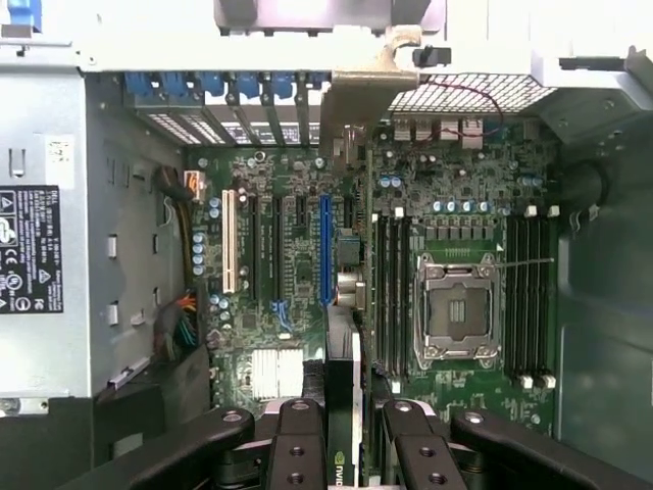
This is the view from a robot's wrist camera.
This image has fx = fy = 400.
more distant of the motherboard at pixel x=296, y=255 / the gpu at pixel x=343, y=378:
The motherboard
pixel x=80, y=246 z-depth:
20 cm
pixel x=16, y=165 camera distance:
20 cm
